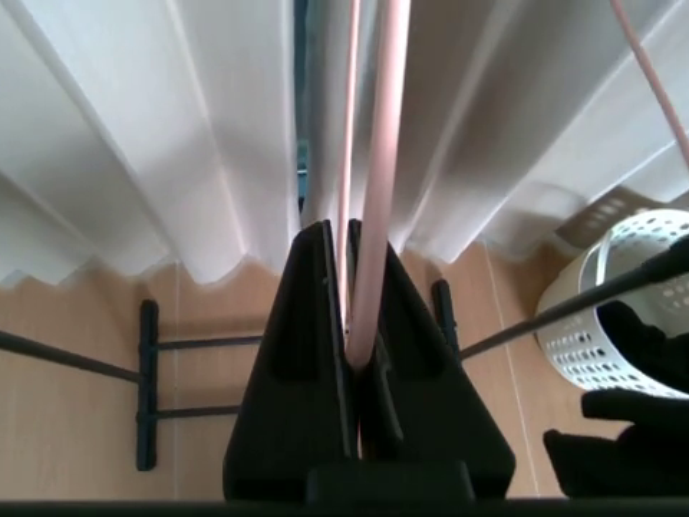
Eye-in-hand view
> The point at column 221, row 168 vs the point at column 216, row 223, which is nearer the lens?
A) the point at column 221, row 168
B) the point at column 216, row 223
A
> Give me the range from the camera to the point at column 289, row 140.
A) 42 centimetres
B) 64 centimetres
B
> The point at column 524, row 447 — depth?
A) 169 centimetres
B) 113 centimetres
B
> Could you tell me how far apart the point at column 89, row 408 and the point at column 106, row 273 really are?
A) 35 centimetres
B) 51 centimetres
A
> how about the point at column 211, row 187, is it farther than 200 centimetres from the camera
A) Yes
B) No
B
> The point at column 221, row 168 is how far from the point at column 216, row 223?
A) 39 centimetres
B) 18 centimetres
B
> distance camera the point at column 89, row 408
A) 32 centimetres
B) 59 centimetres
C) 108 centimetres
C
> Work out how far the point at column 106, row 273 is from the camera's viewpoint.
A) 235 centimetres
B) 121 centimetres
B
